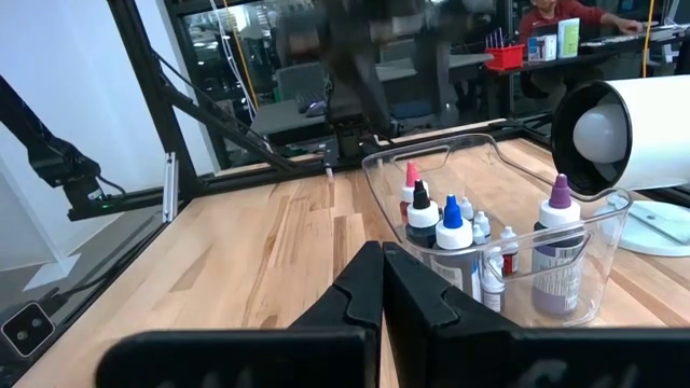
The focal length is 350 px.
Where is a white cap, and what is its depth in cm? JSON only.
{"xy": [454, 238], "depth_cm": 26.5}
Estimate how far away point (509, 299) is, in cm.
30.5
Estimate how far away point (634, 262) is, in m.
0.341
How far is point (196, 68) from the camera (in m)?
3.372
